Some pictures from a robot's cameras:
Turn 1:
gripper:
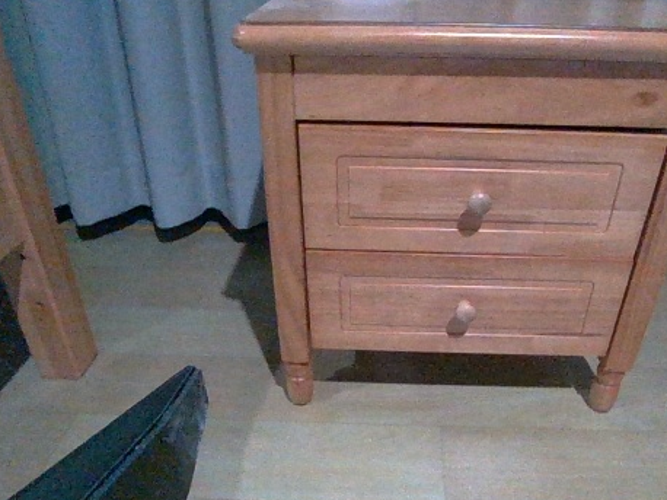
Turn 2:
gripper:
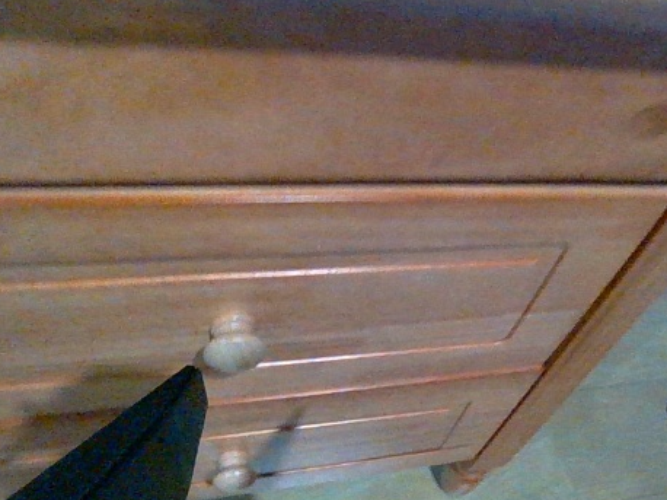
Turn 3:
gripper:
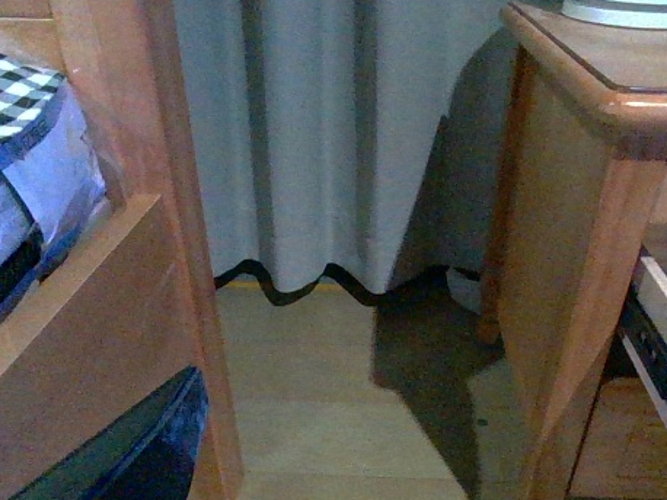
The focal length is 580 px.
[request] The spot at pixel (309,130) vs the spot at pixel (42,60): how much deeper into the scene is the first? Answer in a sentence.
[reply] The depth of the spot at pixel (309,130) minus the depth of the spot at pixel (42,60) comes out to 432 mm.
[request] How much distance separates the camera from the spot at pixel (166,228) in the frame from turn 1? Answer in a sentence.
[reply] The camera sees the spot at pixel (166,228) in the frame from turn 1 at a depth of 1124 mm.
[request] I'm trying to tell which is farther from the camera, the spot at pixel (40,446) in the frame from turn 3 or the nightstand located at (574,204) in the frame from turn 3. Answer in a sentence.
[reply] Out of the spot at pixel (40,446) in the frame from turn 3 and the nightstand located at (574,204) in the frame from turn 3, the one further from the camera is the nightstand located at (574,204) in the frame from turn 3.
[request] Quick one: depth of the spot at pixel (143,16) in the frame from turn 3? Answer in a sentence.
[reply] From the lens, the spot at pixel (143,16) in the frame from turn 3 is about 392 mm away.
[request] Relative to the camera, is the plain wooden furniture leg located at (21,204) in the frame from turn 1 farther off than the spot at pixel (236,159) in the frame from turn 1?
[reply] no
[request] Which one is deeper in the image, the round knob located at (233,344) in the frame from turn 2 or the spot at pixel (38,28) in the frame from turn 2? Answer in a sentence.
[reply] Looking at the spot at pixel (38,28) in the frame from turn 2 and the round knob located at (233,344) in the frame from turn 2, the one further back is the round knob located at (233,344) in the frame from turn 2.
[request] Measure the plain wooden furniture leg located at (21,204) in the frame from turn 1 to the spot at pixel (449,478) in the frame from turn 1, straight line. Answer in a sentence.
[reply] The 3D distance between the plain wooden furniture leg located at (21,204) in the frame from turn 1 and the spot at pixel (449,478) in the frame from turn 1 comes to 583 mm.
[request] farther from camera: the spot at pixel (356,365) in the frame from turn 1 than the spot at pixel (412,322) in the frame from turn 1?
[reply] yes
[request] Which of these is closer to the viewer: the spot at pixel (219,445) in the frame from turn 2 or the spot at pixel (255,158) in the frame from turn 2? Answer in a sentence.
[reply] Of the spot at pixel (219,445) in the frame from turn 2 and the spot at pixel (255,158) in the frame from turn 2, the camera is closer to the spot at pixel (255,158) in the frame from turn 2.
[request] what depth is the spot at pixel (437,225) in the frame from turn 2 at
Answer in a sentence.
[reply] Measured from the camera, the spot at pixel (437,225) in the frame from turn 2 is 196 mm away.
